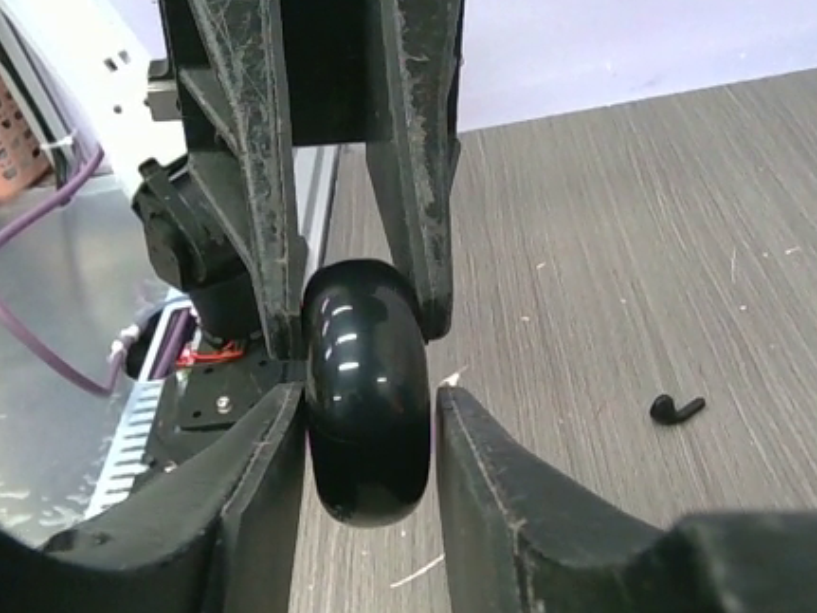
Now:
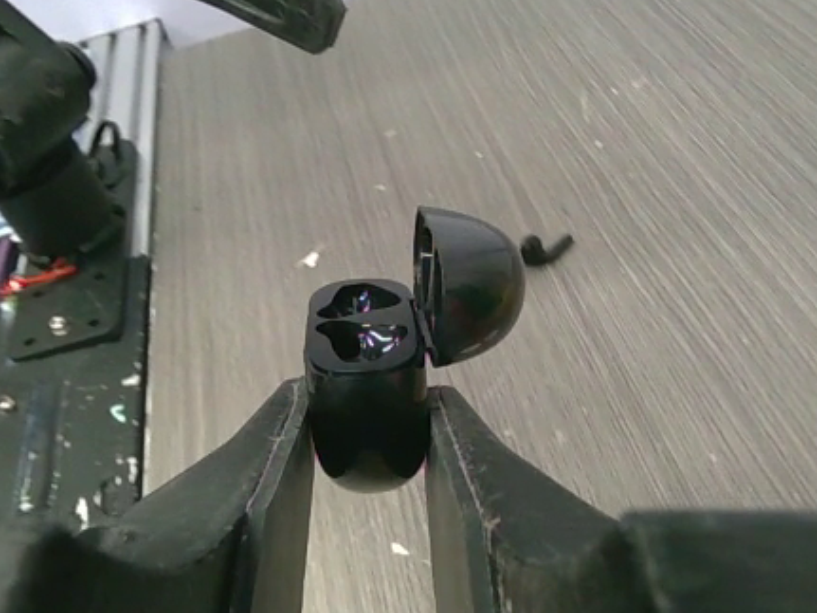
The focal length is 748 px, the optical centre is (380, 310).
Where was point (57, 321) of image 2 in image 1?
[223, 400]
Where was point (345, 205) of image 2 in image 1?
[491, 331]
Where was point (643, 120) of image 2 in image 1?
[791, 290]
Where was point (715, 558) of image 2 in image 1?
on the gripper
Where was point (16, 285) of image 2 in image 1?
[190, 358]
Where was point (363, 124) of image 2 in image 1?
[516, 252]
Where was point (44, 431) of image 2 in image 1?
hidden
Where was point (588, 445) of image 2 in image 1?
out of view
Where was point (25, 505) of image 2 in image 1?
hidden
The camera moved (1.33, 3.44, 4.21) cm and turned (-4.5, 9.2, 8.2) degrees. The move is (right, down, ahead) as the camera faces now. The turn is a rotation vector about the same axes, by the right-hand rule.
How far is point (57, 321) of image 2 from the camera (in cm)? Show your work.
In image 1: (223, 400)
Lens distortion: small
With the camera's turn undone = (223, 400) rotated by (4.5, -9.2, -8.2) degrees = (105, 375)
Disparity in y = 375 − 321 = 54 px
Pixels from centre = 375 − 310 = 65 px
Depth = (focal length × move down − pixels from centre × move ahead) / disparity = (748 × 3.44 − 65 × 4.21) / 54 = (2573.12 − 273.65) / 54 = 2299.47 / 54 = 42.6 cm
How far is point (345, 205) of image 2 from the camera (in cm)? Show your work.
In image 1: (491, 331)
Lens distortion: small
With the camera's turn undone = (491, 331) rotated by (4.5, -9.2, -8.2) degrees = (368, 265)
Disparity in y = 265 − 205 = 60 px
Pixels from centre = 265 − 310 = -45 px
Depth = (focal length × move down − pixels from centre × move ahead) / disparity = (748 × 3.44 − (-45) × 4.21) / 60 = (2573.12 − (-189.45)) / 60 = 2762.57 / 60 = 46.0 cm
